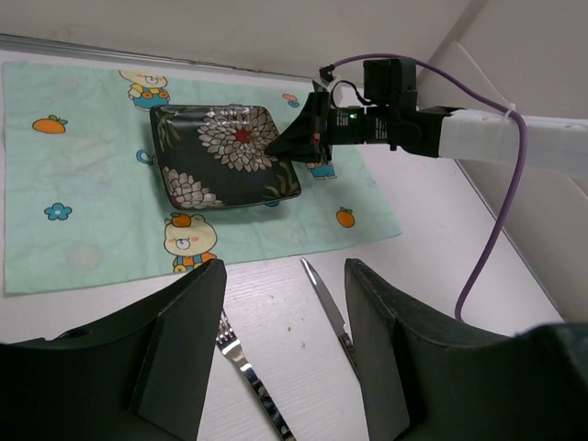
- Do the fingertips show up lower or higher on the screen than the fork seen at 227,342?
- higher
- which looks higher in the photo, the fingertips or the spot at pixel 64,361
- the fingertips
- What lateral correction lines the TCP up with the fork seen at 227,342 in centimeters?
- 7.4 cm to the left
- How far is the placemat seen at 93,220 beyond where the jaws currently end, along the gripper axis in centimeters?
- 19.2 cm
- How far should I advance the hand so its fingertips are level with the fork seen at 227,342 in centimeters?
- 7.5 cm
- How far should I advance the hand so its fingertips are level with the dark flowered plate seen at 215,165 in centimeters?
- 32.7 cm
